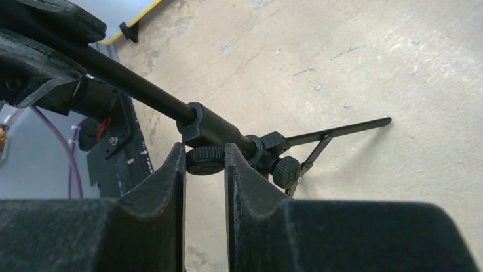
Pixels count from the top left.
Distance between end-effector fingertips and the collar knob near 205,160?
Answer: 1.2 cm.
